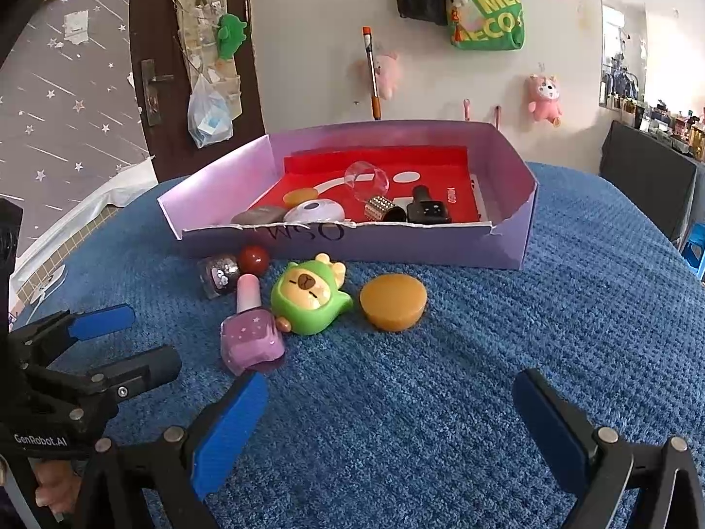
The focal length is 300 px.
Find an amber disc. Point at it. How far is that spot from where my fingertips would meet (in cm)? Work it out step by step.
Where the fingertips would meet: pixel (392, 369), depth ≈ 12.9 cm
Amber disc: pixel (392, 308), depth ≈ 16.2 cm
Forward = object depth - fingertip depth = 16.2 - 12.9 = 3.3 cm
Right of the fingertips ≈ 0.1 cm
Down from the fingertips ≈ -2.5 cm
Distance = √(forward² + right² + down²) = √(3.3² + 0.1² + (-2.5)²) = 4.1 cm
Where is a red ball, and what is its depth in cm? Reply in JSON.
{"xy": [254, 258], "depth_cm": 20.6}
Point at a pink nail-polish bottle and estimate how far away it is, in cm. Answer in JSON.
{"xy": [250, 333], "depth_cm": 15.0}
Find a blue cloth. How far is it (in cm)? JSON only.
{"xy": [583, 313], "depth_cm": 16.6}
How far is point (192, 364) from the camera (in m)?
0.155
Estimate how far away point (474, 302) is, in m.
0.183
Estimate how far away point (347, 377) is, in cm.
14.8
